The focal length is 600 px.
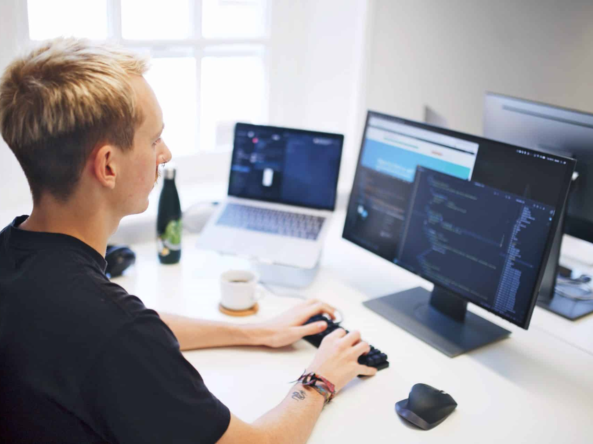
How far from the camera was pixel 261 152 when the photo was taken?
72.5 inches

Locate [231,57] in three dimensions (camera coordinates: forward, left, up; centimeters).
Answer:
(233, 25, 63)

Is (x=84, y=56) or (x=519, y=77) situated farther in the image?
(x=519, y=77)

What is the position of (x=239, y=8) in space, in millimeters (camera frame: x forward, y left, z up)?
(2279, 216, 806)

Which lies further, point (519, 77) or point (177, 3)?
point (519, 77)

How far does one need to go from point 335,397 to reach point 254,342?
0.24 m

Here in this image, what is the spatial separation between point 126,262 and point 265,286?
40 cm

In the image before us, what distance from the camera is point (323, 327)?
142cm

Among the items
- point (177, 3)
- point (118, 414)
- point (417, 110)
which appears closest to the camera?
point (118, 414)

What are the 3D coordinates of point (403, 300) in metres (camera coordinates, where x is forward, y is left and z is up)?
(1.64, -0.29, -0.21)

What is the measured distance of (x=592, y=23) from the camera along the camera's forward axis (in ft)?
10.4

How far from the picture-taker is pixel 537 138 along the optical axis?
1.79 m

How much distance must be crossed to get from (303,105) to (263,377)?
152cm

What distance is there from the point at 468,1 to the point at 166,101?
1.35 metres

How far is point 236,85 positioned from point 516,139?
110 cm

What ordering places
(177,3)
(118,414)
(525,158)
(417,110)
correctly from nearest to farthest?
1. (118,414)
2. (525,158)
3. (177,3)
4. (417,110)

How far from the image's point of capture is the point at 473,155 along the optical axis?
139 cm

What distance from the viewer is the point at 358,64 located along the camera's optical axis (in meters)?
2.34

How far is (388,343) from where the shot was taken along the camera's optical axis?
4.74ft

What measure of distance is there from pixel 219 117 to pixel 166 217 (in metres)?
0.75

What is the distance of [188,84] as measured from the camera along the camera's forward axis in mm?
2247

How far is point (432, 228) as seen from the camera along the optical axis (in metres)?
1.49
